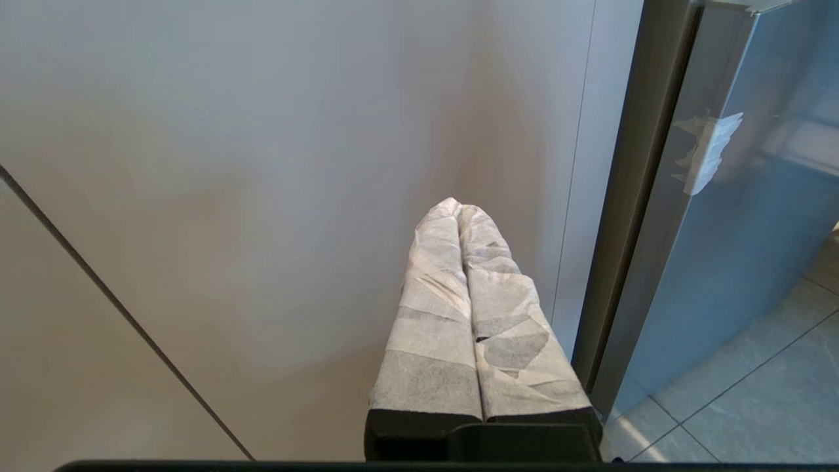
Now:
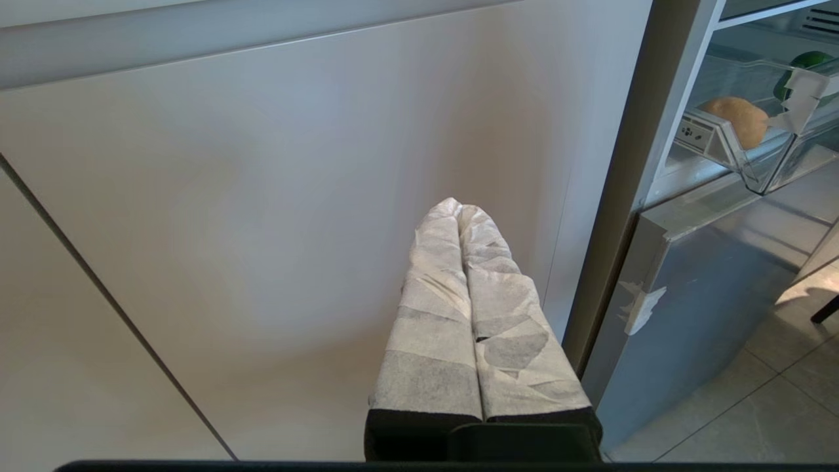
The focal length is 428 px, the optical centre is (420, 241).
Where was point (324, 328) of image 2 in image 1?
[247, 116]
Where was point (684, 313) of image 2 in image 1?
[757, 178]
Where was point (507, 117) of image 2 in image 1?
out of view
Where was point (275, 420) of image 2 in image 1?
[196, 284]
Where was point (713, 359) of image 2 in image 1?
[776, 276]
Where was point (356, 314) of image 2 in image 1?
[298, 100]
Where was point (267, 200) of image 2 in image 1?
out of view
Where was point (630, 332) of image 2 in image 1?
[693, 190]
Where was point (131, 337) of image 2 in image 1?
out of view
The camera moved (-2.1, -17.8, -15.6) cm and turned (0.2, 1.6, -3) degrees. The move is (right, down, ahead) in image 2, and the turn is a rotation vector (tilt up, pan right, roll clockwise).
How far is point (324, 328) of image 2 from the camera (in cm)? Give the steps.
In image 1: (247, 116)
Lens distortion: small
Without the rotation = (247, 116) rotated by (-0.2, -1.6, 3) degrees = (240, 107)
Parallax in y = 107 - 328 = -221 px
Pixels from centre = 107 - 241 = -134 px
Depth = (focal length * move down - pixels from centre * move ahead) / parallax = (428 * (-17.8) - (-134) * (-15.6)) / (-221) = (-7618.4 - 2090.4) / (-221) = -9708.8 / (-221) = 43.9 cm
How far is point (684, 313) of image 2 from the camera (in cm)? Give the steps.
In image 1: (757, 178)
Lens distortion: small
Without the rotation = (757, 178) rotated by (-0.2, -1.6, 3) degrees = (741, 198)
Parallax in y = 198 - 313 = -115 px
Pixels from centre = 198 - 241 = -43 px
Depth = (focal length * move down - pixels from centre * move ahead) / parallax = (428 * (-17.8) - (-43) * (-15.6)) / (-115) = (-7618.4 - 670.8) / (-115) = -8289.2 / (-115) = 72.1 cm
